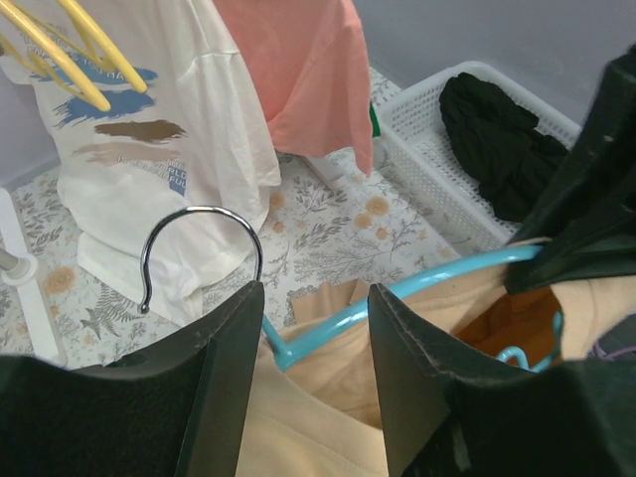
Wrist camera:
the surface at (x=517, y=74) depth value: 66.7 cm
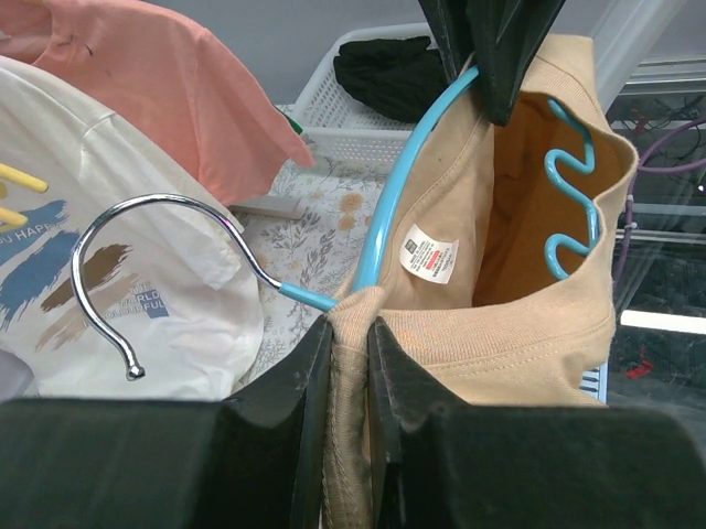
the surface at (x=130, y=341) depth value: 64.6 cm
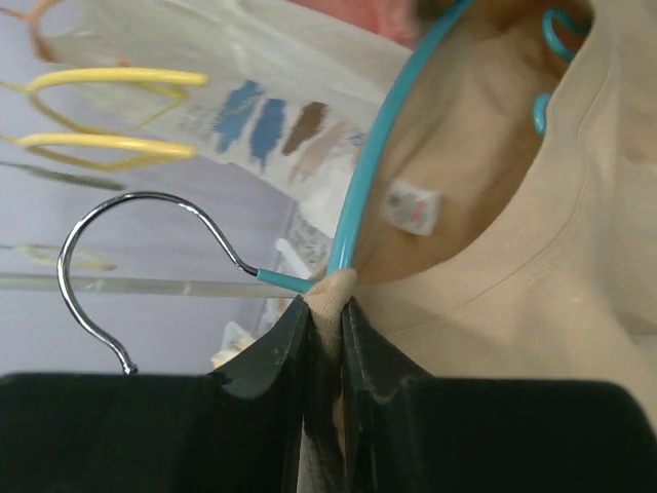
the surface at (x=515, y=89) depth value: 20.9 cm
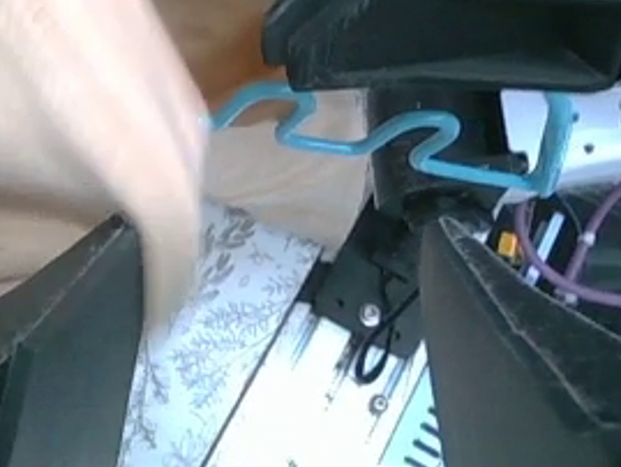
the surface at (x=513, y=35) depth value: 20.9 cm
